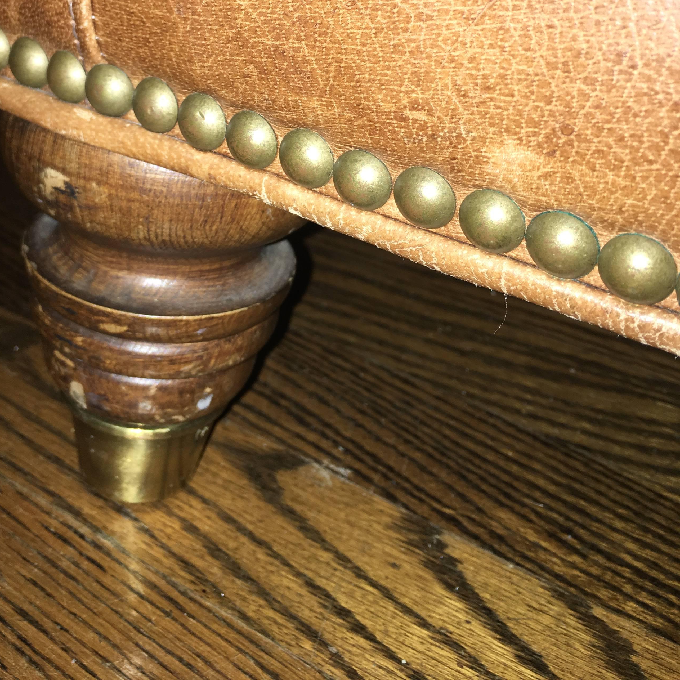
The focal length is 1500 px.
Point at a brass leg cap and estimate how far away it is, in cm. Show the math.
Position in the image: (138, 456)
Edges: (78, 454), (200, 457)
Size in pixels = sqrt((200 - 78)^2 + (457 - 454)^2) = 122 px
Actual size ≈ 3.4 cm
Distance = focal length * actual size / size in pixels = 1500 * 3.4 / 122 = 41.8 cm
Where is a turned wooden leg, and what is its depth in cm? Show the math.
Position in the image: (145, 300)
Edges: (110, 153), (184, 483)
Size in pixels = sqrt((184 - 110)^2 + (483 - 153)^2) = 338 px
Actual size ≈ 8.8 cm
Distance = focal length * actual size / size in pixels = 1500 * 8.8 / 338 = 39.1 cm
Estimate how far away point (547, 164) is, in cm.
29.2
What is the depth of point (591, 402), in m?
0.52
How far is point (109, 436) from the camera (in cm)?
41.7
